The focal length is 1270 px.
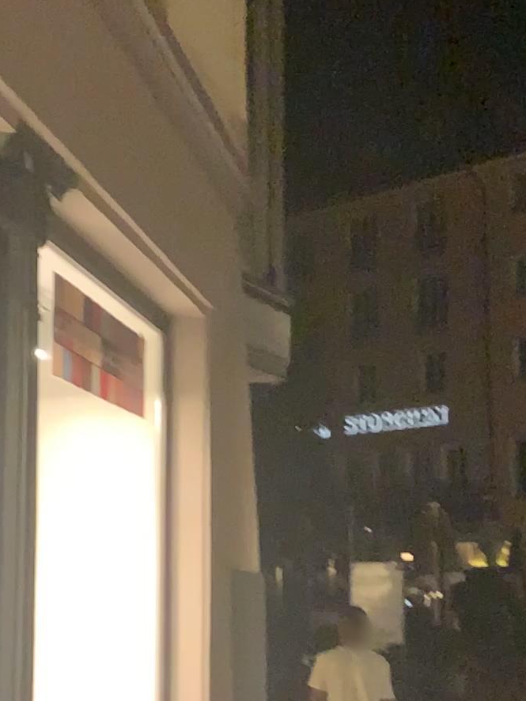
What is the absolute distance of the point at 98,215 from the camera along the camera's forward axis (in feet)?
11.7

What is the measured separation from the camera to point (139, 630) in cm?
469

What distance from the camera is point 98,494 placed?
4.83 meters

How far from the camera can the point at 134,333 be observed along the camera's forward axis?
15.2 feet

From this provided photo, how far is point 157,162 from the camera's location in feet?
13.6

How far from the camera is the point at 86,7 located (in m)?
3.31

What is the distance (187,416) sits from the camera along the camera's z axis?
16.2ft

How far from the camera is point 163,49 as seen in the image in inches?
164
